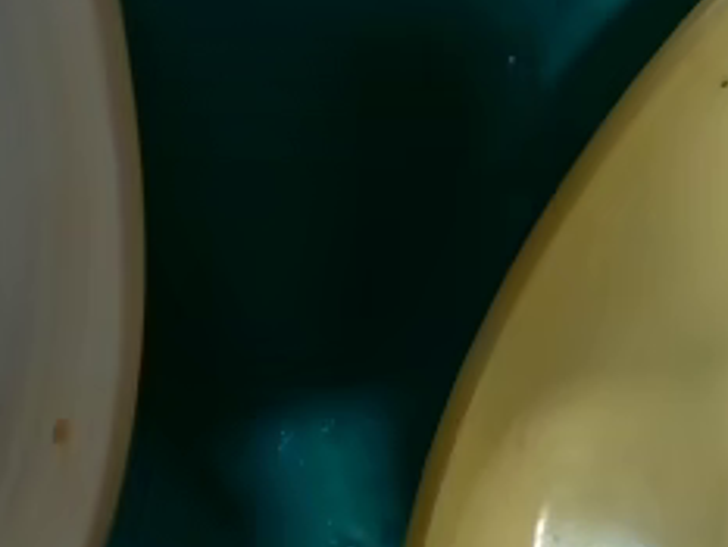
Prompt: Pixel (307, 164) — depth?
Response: 0.095 metres, roughly.

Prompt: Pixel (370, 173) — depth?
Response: 0.095 metres, roughly.

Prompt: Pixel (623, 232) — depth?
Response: 0.093 metres, roughly.

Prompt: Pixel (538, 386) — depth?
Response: 0.097 metres, roughly.

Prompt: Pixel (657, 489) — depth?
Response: 0.099 metres, roughly.

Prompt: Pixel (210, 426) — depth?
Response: 0.103 metres, roughly.

